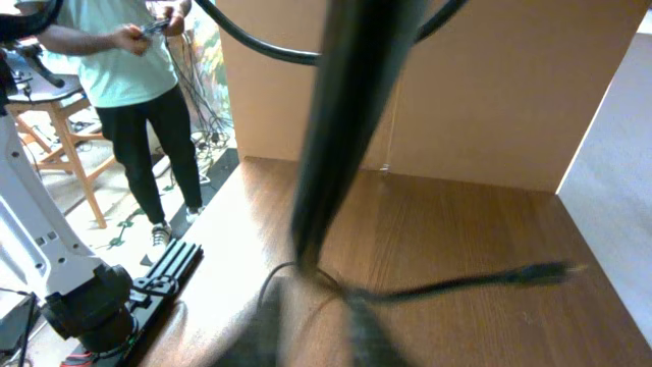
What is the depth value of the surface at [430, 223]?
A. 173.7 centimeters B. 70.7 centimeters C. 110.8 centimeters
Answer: B
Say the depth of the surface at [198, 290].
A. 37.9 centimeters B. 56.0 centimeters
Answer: B
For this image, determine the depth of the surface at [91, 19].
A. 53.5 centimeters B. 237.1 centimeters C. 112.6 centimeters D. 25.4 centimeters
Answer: C
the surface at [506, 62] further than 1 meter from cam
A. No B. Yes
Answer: A
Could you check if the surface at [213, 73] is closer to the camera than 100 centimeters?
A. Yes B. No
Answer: B
